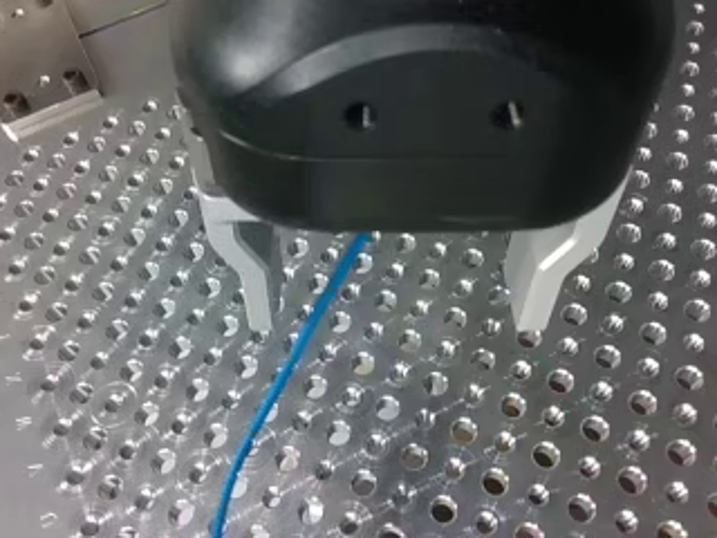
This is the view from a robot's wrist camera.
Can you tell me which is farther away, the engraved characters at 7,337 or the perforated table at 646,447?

The engraved characters.

